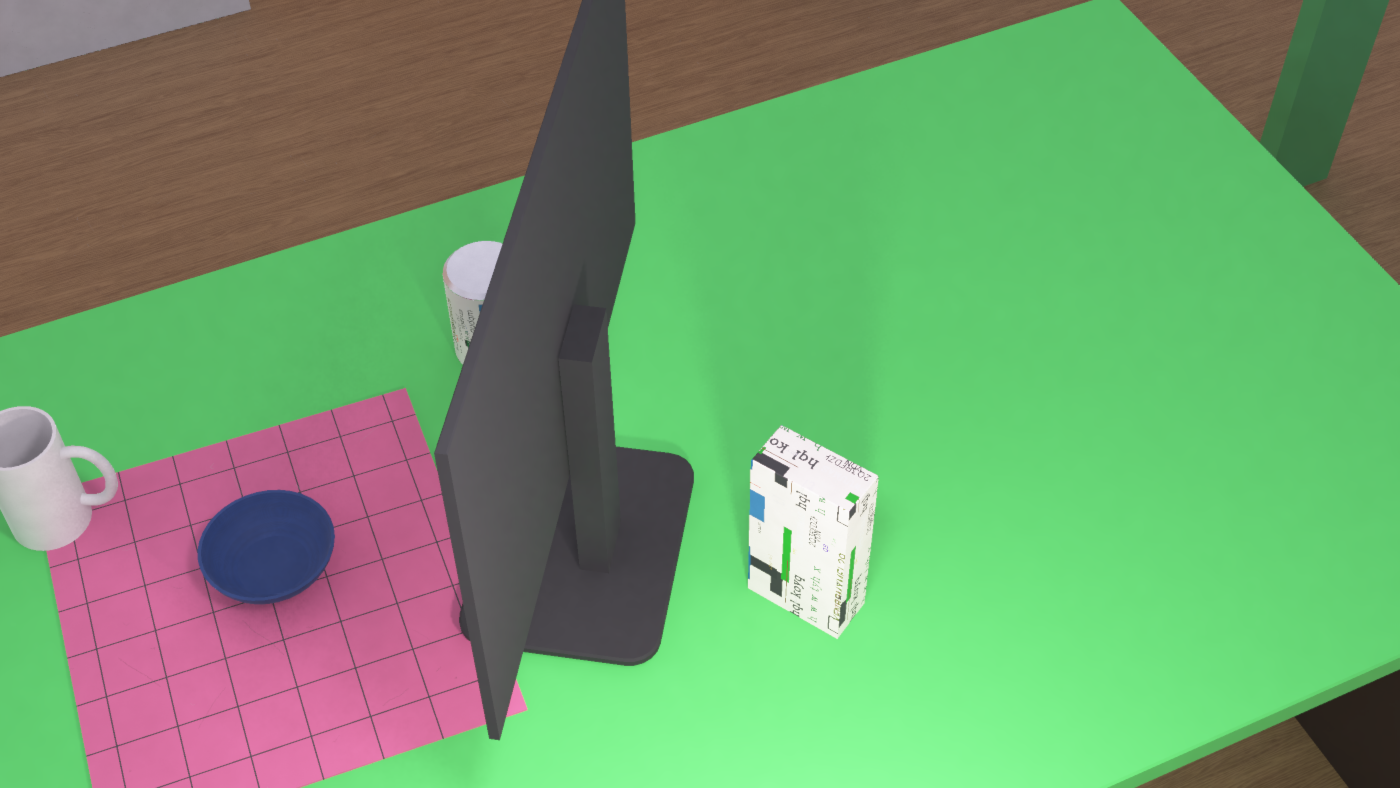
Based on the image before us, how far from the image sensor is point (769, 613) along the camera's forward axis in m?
1.509

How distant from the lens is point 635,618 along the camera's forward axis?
4.895 feet

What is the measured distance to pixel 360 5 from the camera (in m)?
3.428

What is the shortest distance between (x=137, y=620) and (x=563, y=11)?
212.5cm

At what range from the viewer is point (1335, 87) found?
291.3cm

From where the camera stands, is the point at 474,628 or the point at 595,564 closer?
the point at 474,628

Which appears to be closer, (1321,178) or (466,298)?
(466,298)

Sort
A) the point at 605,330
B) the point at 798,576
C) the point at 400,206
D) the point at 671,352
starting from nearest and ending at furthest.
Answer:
the point at 605,330
the point at 798,576
the point at 671,352
the point at 400,206

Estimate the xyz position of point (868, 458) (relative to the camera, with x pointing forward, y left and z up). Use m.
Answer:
(1.615, -0.151, -0.058)

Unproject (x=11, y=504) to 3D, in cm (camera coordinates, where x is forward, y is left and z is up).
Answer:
(150.3, 57.5, -9.2)

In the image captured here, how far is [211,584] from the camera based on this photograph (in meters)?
1.487

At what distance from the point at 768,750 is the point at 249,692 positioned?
423 mm

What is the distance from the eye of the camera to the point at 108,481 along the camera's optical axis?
1528 millimetres

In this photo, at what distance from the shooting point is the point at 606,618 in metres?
1.492

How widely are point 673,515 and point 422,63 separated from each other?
195.7 cm

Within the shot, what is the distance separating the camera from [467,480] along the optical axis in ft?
3.556

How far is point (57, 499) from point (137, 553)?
0.082 meters
